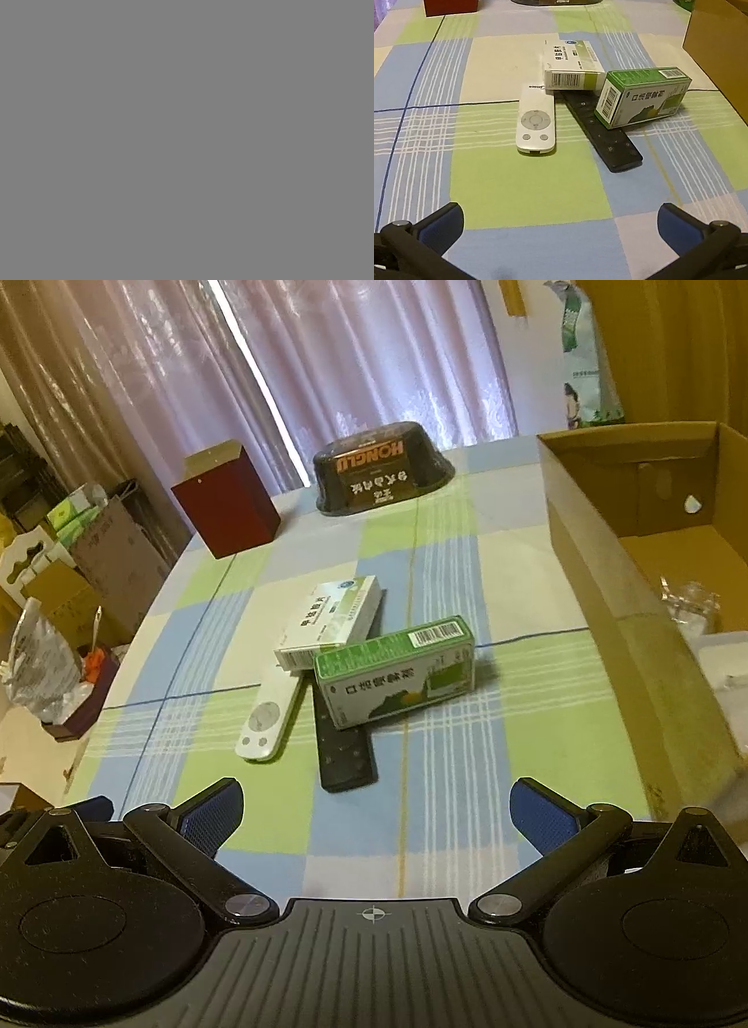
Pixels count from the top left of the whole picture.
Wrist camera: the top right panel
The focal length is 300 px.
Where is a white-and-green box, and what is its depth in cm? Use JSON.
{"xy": [571, 64], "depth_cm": 35.5}
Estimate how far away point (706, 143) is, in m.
0.332
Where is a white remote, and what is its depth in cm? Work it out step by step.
Pixel: (537, 122)
Opposite edges: (517, 119), (554, 119)
Size in pixels = 554 - 517 = 37 px
True size ≈ 4.0 cm
Distance from the camera = focal length × true size / size in pixels = 300 × 4.0 / 37 = 32.4 cm
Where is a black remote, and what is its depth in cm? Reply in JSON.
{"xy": [600, 134], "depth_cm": 31.5}
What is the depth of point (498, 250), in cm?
23.0
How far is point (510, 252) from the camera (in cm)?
22.9
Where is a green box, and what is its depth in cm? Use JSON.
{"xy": [642, 96], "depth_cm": 30.7}
